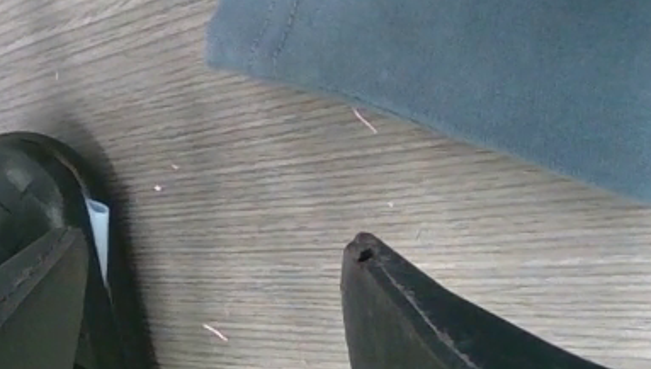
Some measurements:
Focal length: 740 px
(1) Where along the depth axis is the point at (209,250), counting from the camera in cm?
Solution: About 22.6 centimeters
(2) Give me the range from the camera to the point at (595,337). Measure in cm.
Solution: About 17.6 centimeters
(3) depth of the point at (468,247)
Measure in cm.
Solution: About 18.3 centimeters
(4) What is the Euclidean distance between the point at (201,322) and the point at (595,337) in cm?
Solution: About 12.0 centimeters
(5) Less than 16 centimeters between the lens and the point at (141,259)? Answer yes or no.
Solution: No
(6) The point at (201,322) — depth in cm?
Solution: About 23.9 centimeters
